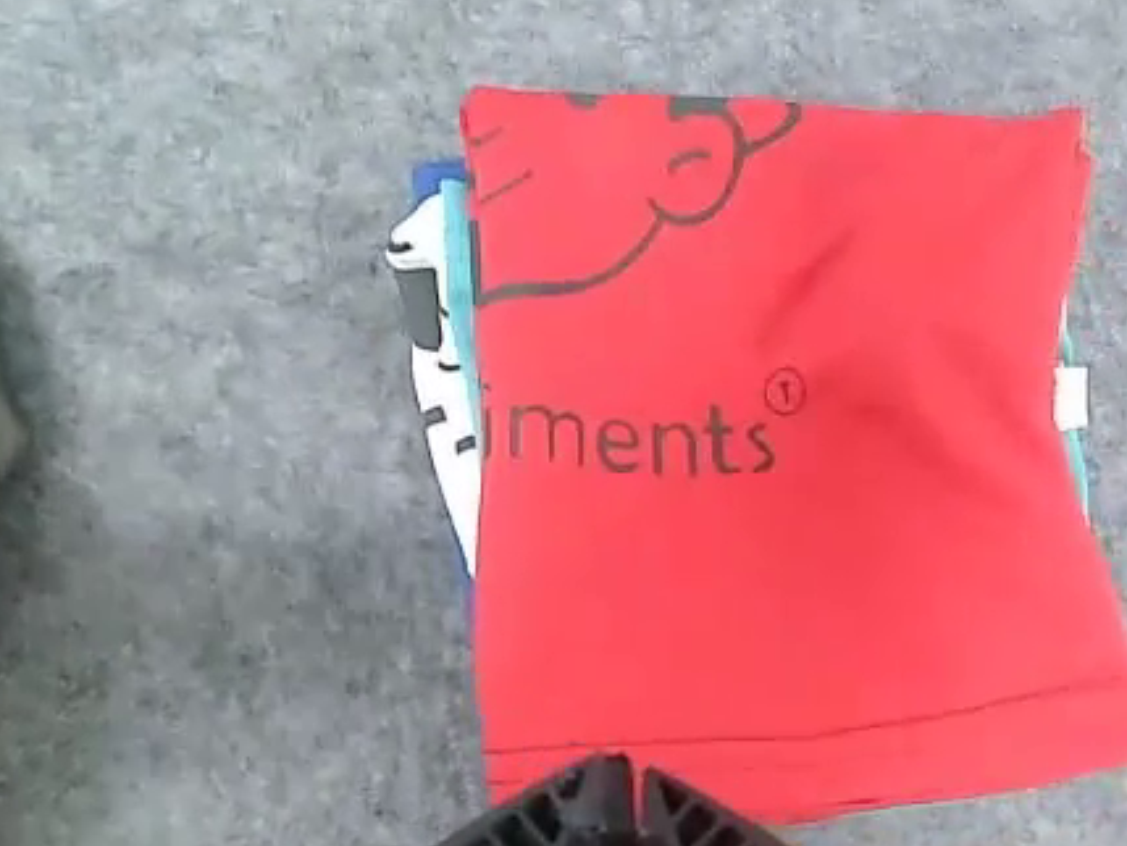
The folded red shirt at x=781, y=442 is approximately 136 millimetres in width.
